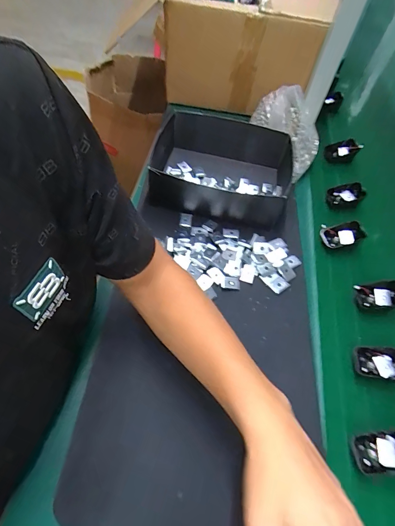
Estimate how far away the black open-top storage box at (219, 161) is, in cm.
60.9
